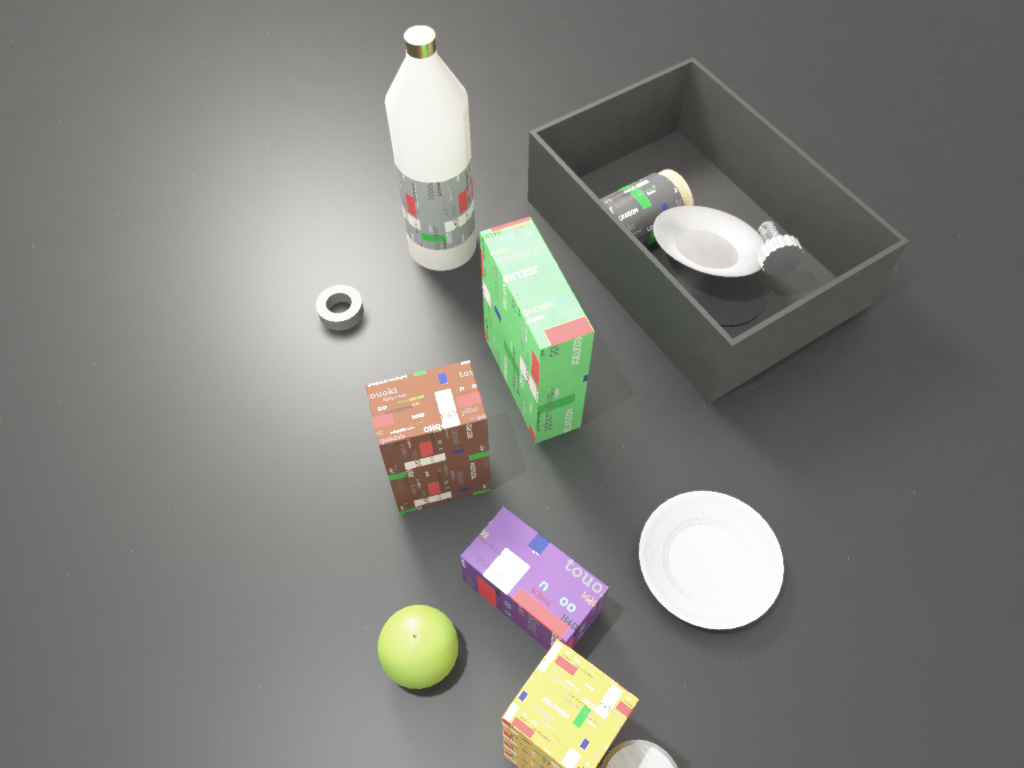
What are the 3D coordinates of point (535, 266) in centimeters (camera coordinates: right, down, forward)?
(2.3, -11.6, 82.1)

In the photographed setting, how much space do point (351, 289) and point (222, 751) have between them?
1.732ft

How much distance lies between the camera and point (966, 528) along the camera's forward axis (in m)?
0.879

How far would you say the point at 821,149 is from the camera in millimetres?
1175

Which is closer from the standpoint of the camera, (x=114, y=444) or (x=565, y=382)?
(x=565, y=382)

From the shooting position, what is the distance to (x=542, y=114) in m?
1.214

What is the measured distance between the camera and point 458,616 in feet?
2.727

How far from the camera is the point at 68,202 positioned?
1124mm

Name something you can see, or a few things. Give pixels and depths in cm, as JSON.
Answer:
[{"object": "box", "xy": [564, 714], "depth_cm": 59.3}, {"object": "coaster", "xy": [727, 296], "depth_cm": 103.1}]

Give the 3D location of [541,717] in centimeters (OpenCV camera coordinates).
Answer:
(2.1, 23.8, 59.2)

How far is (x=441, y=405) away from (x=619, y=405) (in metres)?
0.266

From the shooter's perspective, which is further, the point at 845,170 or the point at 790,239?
the point at 845,170

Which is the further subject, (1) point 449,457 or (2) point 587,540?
(2) point 587,540

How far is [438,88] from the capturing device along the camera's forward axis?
0.848 metres

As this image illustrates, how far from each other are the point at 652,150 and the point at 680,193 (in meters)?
0.164

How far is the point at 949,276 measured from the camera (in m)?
1.056

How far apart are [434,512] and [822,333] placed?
51.5 cm

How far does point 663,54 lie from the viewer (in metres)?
1.284
